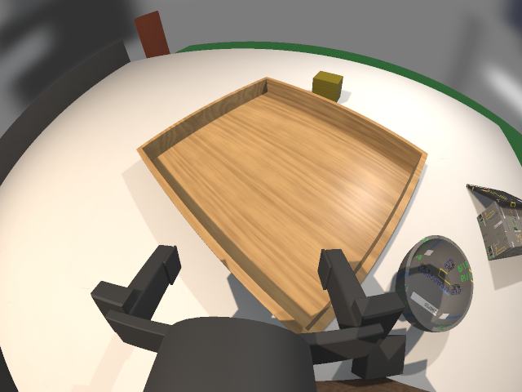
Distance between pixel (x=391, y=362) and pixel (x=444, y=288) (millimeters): 107 mm
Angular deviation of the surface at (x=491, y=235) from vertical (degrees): 0 deg
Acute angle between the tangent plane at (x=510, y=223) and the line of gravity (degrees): 90 deg
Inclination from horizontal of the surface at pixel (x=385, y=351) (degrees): 0 deg
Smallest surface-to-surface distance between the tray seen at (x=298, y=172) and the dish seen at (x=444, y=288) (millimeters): 24 mm
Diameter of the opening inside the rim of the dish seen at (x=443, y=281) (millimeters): 85 mm
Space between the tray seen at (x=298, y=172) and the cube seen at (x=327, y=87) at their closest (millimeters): 28 mm
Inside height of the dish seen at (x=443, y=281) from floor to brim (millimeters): 28 mm
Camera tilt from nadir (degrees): 35 deg
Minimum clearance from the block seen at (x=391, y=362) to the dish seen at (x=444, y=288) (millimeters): 15 mm
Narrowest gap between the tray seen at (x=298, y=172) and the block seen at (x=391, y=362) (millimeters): 34 mm
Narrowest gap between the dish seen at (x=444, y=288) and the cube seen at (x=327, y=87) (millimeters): 272 mm
